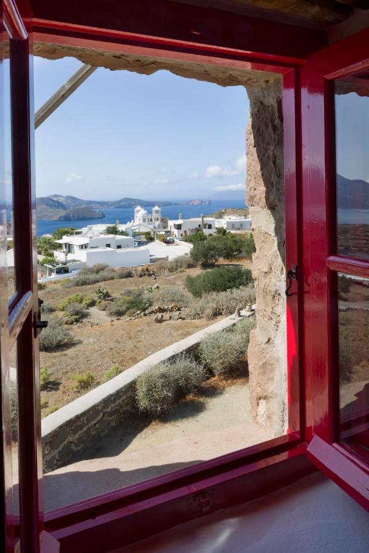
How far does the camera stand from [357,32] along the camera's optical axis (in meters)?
1.22

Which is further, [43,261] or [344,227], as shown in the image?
[43,261]

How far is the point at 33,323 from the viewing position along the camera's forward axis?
912mm

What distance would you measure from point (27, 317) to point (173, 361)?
3.95m

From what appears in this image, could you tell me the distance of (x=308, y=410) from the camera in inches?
61.1

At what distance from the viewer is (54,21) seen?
1099mm

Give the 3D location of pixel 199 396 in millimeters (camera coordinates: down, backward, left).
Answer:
(1336, -4621, -168)

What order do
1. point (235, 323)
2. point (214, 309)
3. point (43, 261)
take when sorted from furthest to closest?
1. point (43, 261)
2. point (214, 309)
3. point (235, 323)

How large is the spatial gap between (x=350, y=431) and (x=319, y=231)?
0.70m

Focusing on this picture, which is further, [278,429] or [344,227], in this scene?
[278,429]

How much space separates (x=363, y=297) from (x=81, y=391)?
5076 millimetres

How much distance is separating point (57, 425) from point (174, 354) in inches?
67.1

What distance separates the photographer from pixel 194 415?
421 centimetres

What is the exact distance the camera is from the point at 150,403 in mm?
4129

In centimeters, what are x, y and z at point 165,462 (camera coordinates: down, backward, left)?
(113, -251, 12)

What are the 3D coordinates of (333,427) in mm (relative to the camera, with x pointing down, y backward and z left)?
(515, -1412, -507)

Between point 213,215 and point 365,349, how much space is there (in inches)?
1074

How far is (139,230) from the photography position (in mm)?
22703

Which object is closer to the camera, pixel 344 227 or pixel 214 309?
pixel 344 227

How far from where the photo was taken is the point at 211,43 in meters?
1.27

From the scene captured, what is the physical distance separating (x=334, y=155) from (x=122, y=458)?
227 centimetres

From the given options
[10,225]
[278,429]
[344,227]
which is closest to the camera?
[10,225]

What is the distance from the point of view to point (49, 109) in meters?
2.16
